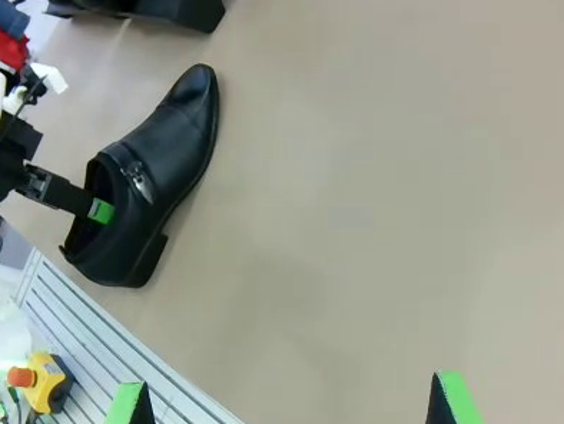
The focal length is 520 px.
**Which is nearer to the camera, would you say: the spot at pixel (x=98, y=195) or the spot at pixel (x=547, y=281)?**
spot at pixel (x=547, y=281)

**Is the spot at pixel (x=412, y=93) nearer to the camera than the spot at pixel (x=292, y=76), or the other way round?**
spot at pixel (x=412, y=93)

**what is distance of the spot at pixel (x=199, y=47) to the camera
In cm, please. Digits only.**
65.7

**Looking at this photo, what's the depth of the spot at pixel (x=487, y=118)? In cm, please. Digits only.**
41.0

